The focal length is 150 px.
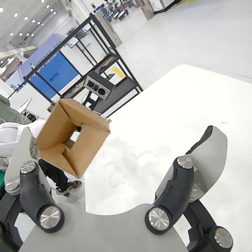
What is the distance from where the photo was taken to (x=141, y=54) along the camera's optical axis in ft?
9.93

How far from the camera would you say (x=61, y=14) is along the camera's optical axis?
191.17 inches

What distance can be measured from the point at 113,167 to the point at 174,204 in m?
0.46

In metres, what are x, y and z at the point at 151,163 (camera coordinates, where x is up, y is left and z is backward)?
(-0.113, -0.065, -0.440)

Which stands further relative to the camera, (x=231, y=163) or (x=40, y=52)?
(x=40, y=52)

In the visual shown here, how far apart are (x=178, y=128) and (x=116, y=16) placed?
18.824 feet

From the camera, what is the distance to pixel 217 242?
0.221ft

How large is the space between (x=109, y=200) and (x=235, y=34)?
228.6 centimetres

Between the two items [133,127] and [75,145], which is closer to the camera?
[75,145]

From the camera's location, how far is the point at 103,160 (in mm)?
565

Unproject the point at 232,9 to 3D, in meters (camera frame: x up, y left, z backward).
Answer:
(1.718, -1.591, -2.138)

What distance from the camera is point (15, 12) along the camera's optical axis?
4101mm

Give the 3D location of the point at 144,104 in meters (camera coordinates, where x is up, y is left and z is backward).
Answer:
(0.084, -0.066, -0.649)

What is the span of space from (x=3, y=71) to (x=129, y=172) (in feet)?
19.75

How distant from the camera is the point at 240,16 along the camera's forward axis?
191.3 centimetres

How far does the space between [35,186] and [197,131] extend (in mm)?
426

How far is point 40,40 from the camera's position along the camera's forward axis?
16.187 ft

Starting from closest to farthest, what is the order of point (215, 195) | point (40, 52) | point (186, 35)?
1. point (215, 195)
2. point (186, 35)
3. point (40, 52)

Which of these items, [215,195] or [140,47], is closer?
[215,195]

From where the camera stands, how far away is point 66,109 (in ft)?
0.60

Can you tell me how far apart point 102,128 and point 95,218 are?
134mm

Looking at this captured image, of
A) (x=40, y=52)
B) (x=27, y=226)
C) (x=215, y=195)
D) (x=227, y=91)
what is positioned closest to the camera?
(x=215, y=195)

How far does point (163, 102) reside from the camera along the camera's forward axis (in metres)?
0.58
